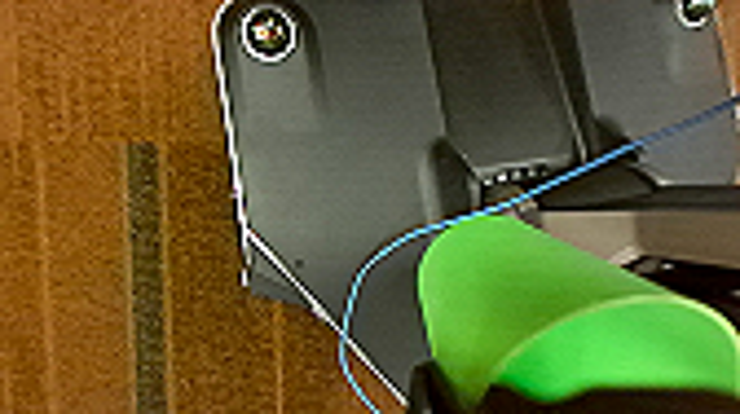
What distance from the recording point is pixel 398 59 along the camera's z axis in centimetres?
43.5

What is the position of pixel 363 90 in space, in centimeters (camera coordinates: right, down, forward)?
(-0.7, -12.5, 42.6)

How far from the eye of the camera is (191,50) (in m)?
0.651

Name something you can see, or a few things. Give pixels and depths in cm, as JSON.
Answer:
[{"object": "bright green bowl", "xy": [539, 319], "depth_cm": 11.0}]

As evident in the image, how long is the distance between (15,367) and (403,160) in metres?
0.686

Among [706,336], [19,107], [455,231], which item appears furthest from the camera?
[19,107]

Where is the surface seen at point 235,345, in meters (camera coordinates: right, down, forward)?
(-0.231, 0.239, 0.688)

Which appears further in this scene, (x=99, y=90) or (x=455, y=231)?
(x=99, y=90)

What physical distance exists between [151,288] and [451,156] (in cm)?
53.1

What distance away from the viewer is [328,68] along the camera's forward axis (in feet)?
1.380

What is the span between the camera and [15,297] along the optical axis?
0.616 meters

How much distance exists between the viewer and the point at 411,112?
434mm

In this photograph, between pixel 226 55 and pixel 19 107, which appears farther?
pixel 19 107

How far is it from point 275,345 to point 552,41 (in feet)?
2.074

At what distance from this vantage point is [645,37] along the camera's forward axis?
50.7 centimetres

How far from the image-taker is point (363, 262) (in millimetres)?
413

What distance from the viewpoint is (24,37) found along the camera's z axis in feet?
1.977

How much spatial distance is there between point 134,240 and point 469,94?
559 millimetres
